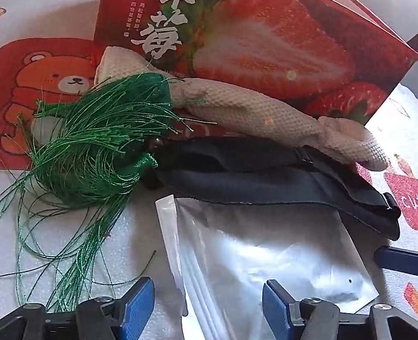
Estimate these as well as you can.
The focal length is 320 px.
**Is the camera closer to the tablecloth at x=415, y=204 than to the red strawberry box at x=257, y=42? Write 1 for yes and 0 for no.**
0

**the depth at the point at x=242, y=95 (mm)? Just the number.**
250

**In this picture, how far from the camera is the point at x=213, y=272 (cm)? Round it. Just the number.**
17

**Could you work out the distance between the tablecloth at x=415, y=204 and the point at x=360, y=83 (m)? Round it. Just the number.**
0.15

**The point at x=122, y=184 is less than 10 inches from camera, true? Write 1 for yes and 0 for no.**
1

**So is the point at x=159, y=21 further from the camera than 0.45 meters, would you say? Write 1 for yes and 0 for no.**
0

